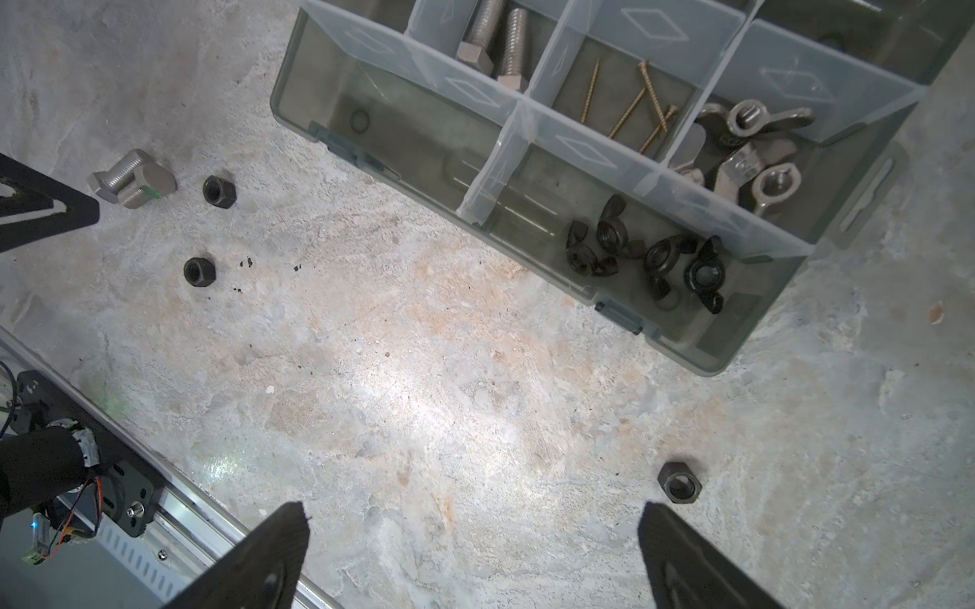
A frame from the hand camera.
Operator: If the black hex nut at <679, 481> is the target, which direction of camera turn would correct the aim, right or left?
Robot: Right.
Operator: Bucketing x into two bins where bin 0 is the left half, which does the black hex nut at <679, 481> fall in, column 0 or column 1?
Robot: Column 1.
